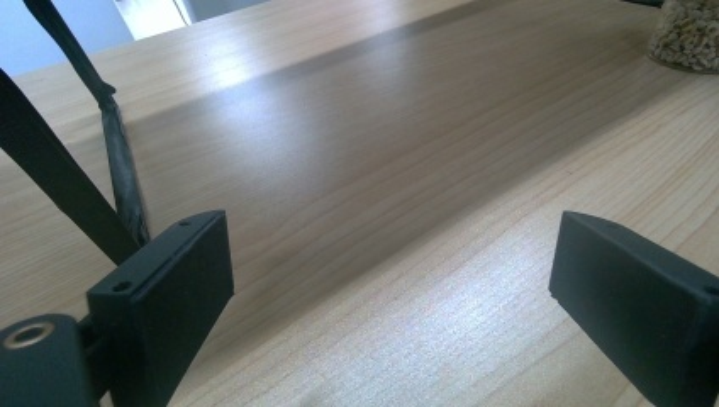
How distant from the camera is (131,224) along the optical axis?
0.19m

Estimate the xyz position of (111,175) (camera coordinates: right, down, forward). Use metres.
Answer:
(-0.151, -0.017, 0.223)

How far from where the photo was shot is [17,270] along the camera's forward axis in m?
0.18

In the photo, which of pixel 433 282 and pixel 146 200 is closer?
pixel 433 282

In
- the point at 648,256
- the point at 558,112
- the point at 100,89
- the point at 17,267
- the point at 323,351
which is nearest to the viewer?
the point at 648,256

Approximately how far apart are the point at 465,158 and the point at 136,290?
0.18 m

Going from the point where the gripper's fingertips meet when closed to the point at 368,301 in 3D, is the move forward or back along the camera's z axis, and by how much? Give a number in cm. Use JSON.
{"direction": "forward", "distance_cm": 3.5}

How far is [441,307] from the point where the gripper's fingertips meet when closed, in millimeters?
50

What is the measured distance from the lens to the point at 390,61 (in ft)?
0.99

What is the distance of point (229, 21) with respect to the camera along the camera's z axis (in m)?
0.42

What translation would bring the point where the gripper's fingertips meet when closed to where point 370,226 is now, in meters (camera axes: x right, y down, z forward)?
(-0.004, 0.003, 0.063)

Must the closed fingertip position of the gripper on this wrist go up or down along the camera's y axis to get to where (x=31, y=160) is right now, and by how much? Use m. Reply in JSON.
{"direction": "up", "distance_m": 0.022}

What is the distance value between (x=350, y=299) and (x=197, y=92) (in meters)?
0.24

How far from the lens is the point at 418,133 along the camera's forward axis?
226 mm

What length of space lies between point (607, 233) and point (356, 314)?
94mm

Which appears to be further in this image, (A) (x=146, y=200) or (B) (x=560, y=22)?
(B) (x=560, y=22)

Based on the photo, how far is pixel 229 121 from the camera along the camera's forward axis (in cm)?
26.2

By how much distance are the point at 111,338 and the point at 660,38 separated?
0.34 metres

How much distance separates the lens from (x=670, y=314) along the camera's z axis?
0.198 feet

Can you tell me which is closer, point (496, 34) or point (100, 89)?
point (100, 89)

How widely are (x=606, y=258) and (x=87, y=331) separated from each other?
9.8cm

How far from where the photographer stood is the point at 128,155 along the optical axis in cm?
24.0

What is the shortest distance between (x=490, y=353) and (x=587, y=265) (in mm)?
61

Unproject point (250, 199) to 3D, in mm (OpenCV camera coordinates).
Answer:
(-59, -3, 200)

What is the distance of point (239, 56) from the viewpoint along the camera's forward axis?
0.34 metres

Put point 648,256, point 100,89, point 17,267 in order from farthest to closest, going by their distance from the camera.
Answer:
point 100,89 > point 17,267 > point 648,256

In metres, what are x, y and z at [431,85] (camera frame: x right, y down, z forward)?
(0.052, -0.086, 0.266)
